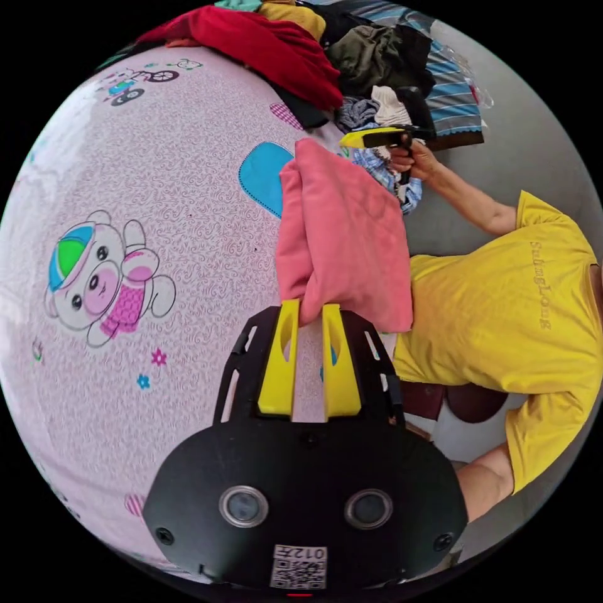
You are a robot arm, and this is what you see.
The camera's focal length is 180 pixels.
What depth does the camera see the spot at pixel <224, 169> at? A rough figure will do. 0.16 m
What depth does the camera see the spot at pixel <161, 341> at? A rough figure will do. 0.13 m
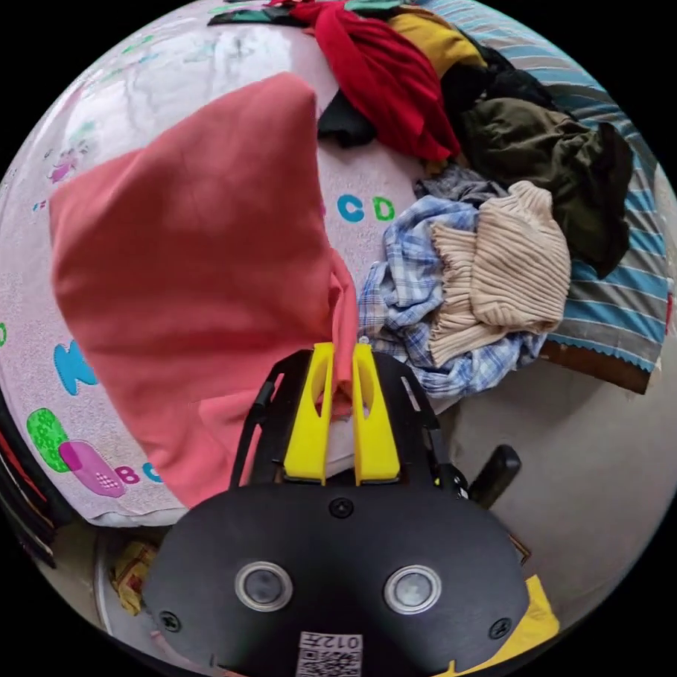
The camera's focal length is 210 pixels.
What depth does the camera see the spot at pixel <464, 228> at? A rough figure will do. 0.29 m
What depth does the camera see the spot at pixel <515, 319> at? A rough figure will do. 0.30 m
